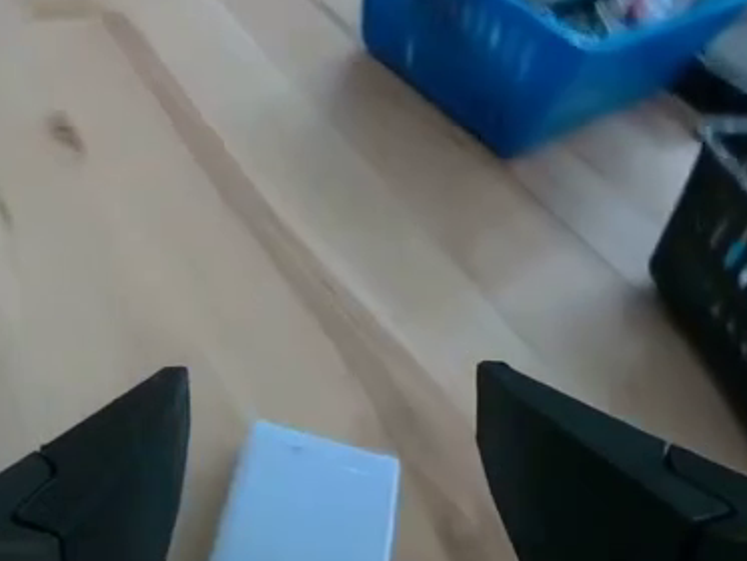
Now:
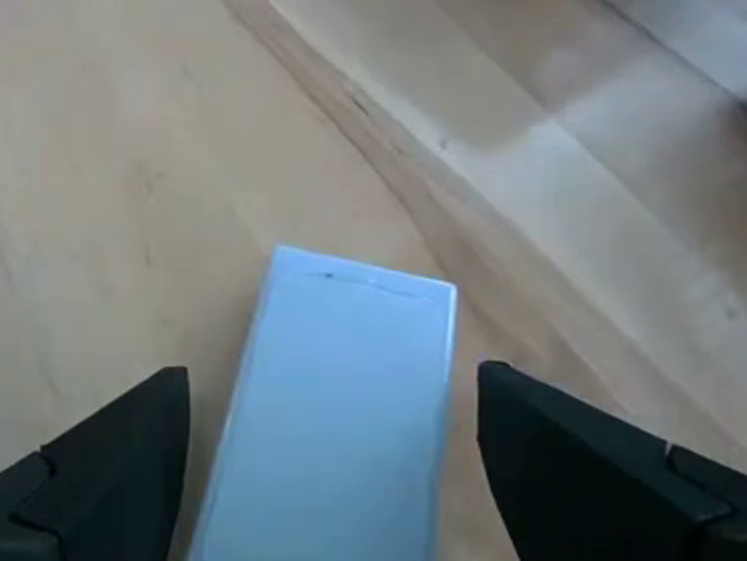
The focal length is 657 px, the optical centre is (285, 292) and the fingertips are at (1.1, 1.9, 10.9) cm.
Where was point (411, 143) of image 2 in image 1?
[367, 319]
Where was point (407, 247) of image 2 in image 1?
[362, 420]
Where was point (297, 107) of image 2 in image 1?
[271, 283]
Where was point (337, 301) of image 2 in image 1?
[304, 469]
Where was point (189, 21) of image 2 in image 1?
[183, 200]
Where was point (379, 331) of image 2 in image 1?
[336, 501]
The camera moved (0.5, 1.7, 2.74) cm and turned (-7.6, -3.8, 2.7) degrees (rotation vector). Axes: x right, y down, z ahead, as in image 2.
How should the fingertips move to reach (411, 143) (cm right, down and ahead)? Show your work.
Match in image 1: (367, 319)
Lens distortion: small
With the camera's turn undone = (367, 319) rotated by (7.6, 3.8, -2.7) degrees = (411, 226)
Parallax in y = 226 − 143 = 83 px
Pixels from centre = 226 − 292 = -66 px
Depth = (focal length × move down − pixels from centre × move ahead) ÷ parallax = (657 × 1.7 − (-66) × 2.74) ÷ 83 = (1116.9 − (-180.84)) ÷ 83 = 1297.74 ÷ 83 = 15.6 cm
Right of the camera = (x − centre x) × depth ÷ focal length = (411 − 285) × 15.6 ÷ 657 = 3.0 cm
Down from the camera = (y − centre y) × depth ÷ focal length = (143 − 292) × 15.6 ÷ 657 = -3.5 cm
From the fingertips = (right, down, depth) − fingertips = (3.0, -3.5, 15.6) − (1.1, 1.9, 10.9) = (1.9, -5.4, 4.7) cm
If I closed now, would that point be between the fingertips? no
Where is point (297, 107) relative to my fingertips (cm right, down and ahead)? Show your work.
Match in image 1: (271, 283)
Lens distortion: small
With the camera's turn undone = (271, 283) rotated by (7.6, 3.8, -2.7) degrees = (312, 195)
Parallax in y = 195 − 107 = 88 px
Pixels from centre = 195 − 292 = -97 px
Depth = (focal length × move down − pixels from centre × move ahead) ÷ parallax = (657 × 1.7 − (-97) × 2.74) ÷ 88 = (1116.9 − (-265.78)) ÷ 88 = 1382.68 ÷ 88 = 15.7 cm
Right of the camera = (x − centre x) × depth ÷ focal length = (297 − 285) × 15.7 ÷ 657 = 0.3 cm
Down from the camera = (y − centre y) × depth ÷ focal length = (107 − 292) × 15.7 ÷ 657 = -4.4 cm
From the fingertips = (right, down, depth) − fingertips = (0.3, -4.4, 15.7) − (1.1, 1.9, 10.9) = (-0.8, -6.3, 4.8) cm
If I closed now, would that point be between the fingertips? no
